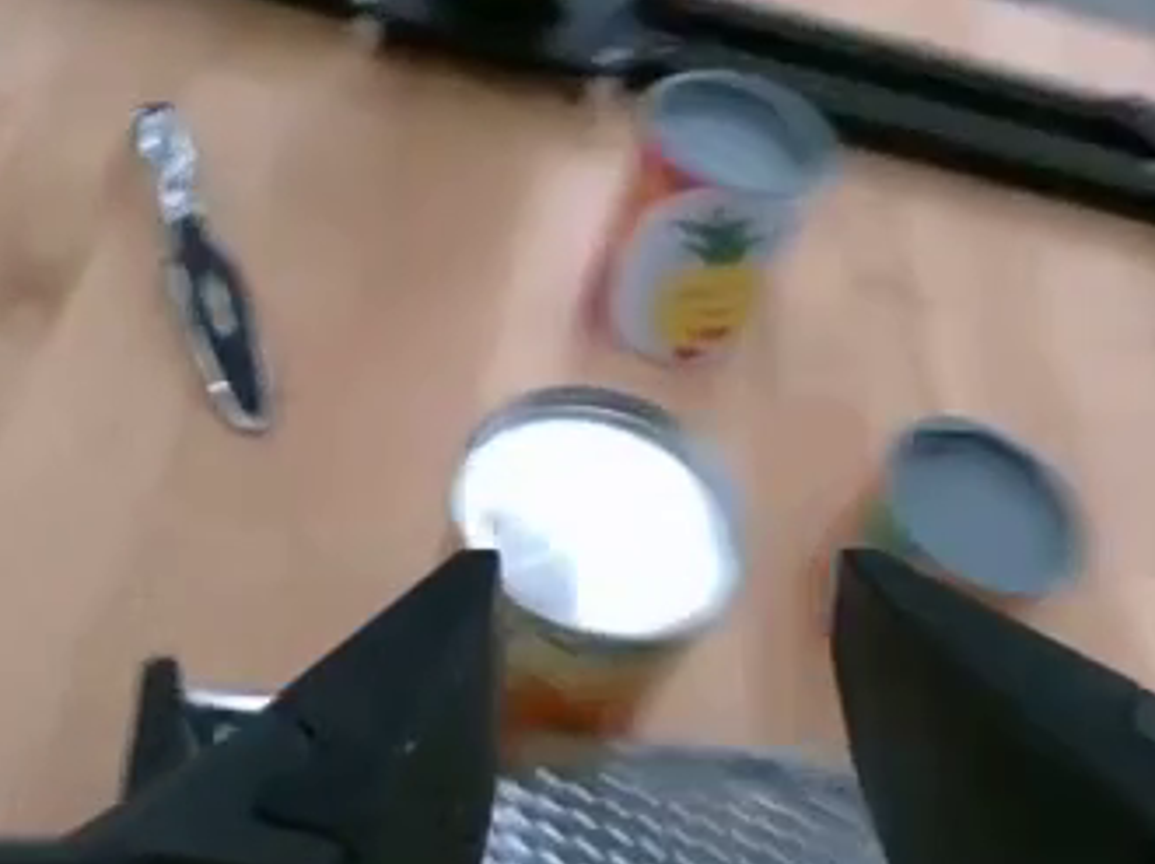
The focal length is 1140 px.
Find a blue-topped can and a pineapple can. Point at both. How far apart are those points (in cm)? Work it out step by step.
Blue-topped can: at (981, 508), depth ≈ 33.9 cm
Pineapple can: at (701, 215), depth ≈ 36.8 cm
Offset in the image plane ≈ 12.3 cm
Depth offset = 36.8 − 33.9 = 2.9 cm
Distance = √(offset in the image plane² + depth offset²) = √(12.3² + 2.9²) = 12.6 cm
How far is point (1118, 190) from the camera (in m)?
0.549
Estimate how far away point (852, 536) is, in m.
0.349
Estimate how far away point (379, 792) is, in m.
0.062
